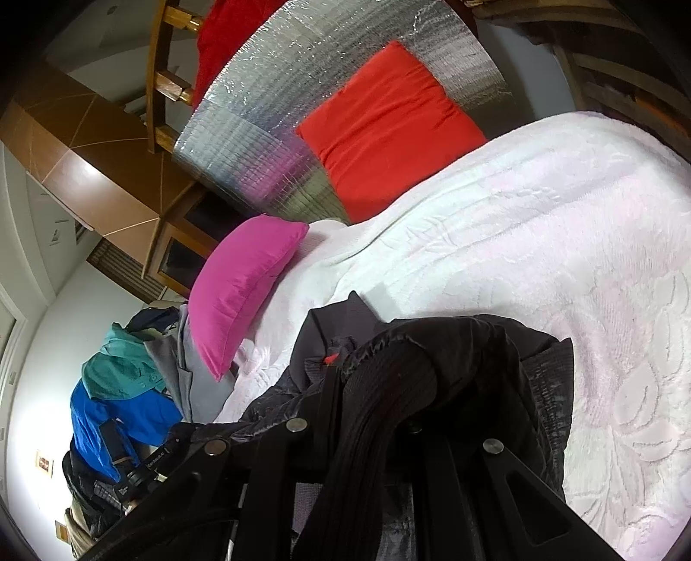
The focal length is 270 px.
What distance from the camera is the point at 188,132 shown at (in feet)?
2.063

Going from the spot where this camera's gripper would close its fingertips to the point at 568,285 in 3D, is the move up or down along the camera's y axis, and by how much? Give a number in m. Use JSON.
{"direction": "up", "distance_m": 0.052}

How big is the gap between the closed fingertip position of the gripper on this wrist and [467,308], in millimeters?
193

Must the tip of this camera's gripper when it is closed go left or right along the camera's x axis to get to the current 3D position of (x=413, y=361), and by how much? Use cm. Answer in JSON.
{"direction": "right", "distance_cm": 2.1}

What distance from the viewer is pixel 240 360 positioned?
69.5cm

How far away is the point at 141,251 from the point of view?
837 mm

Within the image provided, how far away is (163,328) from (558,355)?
1.157 m

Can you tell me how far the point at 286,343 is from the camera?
560 millimetres

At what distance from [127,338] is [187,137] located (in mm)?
729

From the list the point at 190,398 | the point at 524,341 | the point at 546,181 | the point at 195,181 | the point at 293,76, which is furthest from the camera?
the point at 195,181

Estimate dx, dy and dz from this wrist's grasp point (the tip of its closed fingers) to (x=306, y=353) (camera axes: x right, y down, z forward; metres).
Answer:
(-0.067, 0.045, 0.277)

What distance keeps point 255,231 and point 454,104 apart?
531 millimetres

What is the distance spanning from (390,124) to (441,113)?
0.398 ft

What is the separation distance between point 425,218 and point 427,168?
167 millimetres

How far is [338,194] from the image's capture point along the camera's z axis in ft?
2.102

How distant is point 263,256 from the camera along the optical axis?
0.488 m

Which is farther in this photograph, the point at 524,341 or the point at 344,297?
the point at 344,297

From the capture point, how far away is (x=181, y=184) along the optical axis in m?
0.779

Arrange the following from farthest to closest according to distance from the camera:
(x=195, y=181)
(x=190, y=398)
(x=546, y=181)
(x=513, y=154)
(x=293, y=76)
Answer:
1. (x=195, y=181)
2. (x=190, y=398)
3. (x=293, y=76)
4. (x=513, y=154)
5. (x=546, y=181)

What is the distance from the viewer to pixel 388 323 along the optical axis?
1.063 ft

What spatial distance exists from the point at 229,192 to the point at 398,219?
27.49 inches

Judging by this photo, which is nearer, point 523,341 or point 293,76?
point 523,341

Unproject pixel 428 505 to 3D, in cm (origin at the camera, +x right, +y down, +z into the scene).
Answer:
(1.9, 4.9, 4.7)

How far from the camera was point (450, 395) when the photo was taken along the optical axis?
91 mm

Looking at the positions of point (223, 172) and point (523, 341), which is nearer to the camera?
point (523, 341)

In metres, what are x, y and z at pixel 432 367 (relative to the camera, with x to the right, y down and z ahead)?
(0.030, 0.024, 0.089)

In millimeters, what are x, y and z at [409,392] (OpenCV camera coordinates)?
(20, 30, 82)
